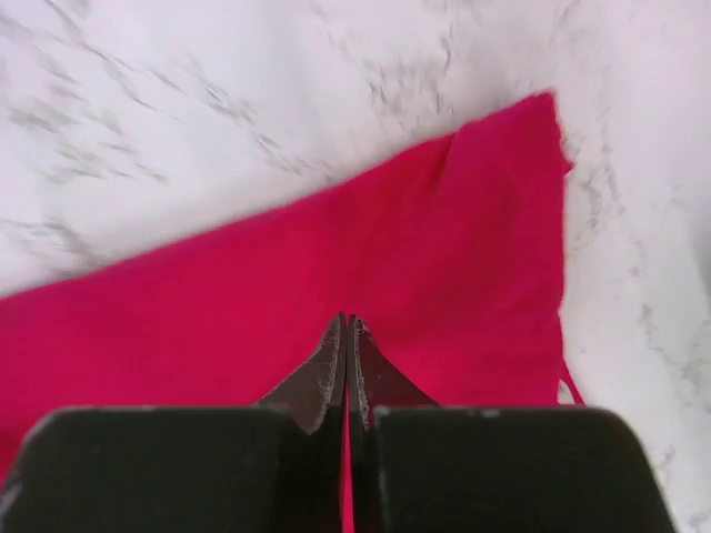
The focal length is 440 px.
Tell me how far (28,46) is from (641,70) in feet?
0.899

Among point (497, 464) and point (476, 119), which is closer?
point (497, 464)

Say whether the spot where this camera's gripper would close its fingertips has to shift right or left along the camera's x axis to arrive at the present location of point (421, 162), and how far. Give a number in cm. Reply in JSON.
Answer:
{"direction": "right", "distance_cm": 3.2}

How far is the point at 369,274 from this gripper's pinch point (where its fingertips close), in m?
0.051

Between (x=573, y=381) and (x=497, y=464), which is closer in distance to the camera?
(x=497, y=464)

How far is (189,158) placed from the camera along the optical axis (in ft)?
0.646

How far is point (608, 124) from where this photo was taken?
192mm

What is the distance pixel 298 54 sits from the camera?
192 mm

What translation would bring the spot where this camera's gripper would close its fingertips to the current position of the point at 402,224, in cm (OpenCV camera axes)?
(2.4, -4.0, 4.5)

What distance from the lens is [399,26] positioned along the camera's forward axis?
19.0 centimetres

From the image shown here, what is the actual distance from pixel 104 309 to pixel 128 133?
8.1cm

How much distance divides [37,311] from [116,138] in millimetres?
88

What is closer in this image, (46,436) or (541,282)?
(46,436)

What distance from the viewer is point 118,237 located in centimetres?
20.1

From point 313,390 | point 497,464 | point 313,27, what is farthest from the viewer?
point 313,27

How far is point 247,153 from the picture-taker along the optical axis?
196 millimetres

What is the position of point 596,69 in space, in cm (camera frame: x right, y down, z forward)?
(10.7, -8.8, 19.0)

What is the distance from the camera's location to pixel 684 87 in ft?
0.621

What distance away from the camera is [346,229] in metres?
0.195

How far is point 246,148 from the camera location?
0.643 ft

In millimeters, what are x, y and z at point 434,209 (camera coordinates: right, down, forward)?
(36, -26, 192)

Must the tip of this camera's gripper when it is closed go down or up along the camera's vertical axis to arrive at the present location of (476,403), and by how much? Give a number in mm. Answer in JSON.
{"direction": "down", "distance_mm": 42}

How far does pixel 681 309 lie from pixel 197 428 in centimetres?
23.2

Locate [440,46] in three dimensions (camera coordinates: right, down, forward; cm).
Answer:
(3.8, -9.8, 19.0)

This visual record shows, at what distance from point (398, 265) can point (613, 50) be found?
0.134m

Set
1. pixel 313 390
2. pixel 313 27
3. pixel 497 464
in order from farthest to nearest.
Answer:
1. pixel 313 27
2. pixel 313 390
3. pixel 497 464

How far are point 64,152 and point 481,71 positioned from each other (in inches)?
7.59
